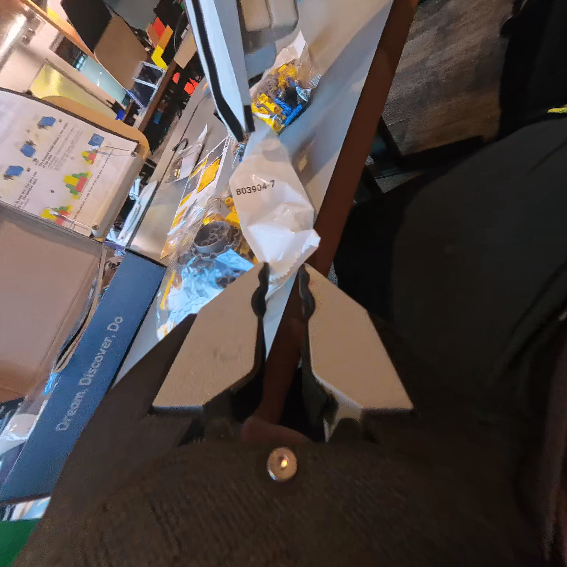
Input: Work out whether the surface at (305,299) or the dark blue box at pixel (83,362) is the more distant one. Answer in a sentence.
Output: That would be the dark blue box at pixel (83,362).
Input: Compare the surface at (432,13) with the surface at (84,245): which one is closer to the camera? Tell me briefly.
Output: The surface at (84,245).
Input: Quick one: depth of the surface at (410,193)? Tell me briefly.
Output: Approximately 26.1 cm.
